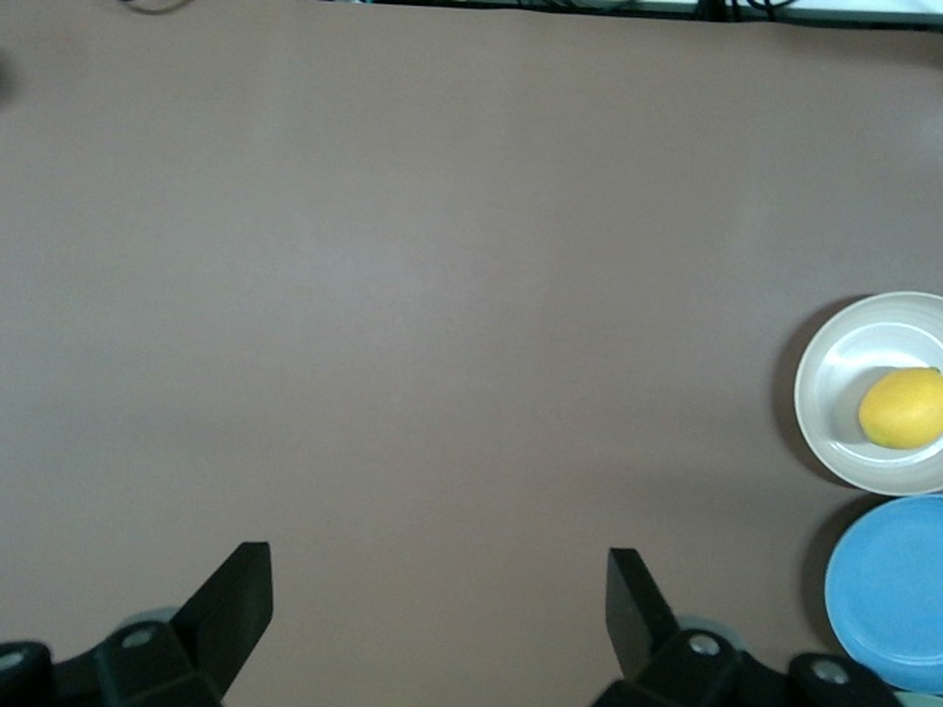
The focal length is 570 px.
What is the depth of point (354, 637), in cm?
63.0
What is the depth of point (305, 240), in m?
0.619
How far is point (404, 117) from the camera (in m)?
0.603
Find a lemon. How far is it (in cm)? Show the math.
Position in the image: (902, 408)
Edges: (901, 368), (901, 448)
Apparent size = 448 − 368 = 80 px
Real size ≈ 7.3 cm
Distance = focal length × real size / apparent size = 570 × 7.3 / 80 = 52.0 cm
